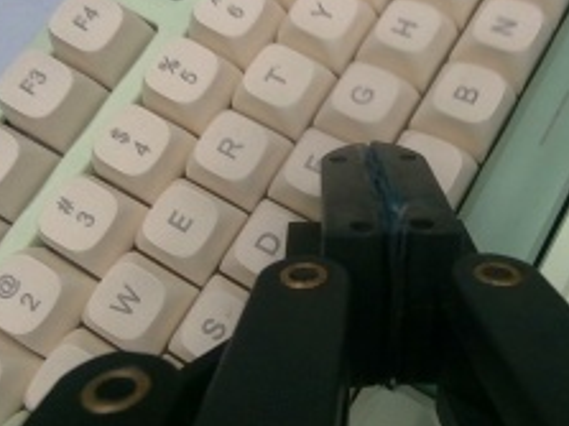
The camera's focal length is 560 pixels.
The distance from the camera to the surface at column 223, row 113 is 5 in.
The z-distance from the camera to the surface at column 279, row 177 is 5 in.
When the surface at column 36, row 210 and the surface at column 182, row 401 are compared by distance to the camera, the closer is the surface at column 182, row 401.
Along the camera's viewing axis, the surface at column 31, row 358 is 5 in out.
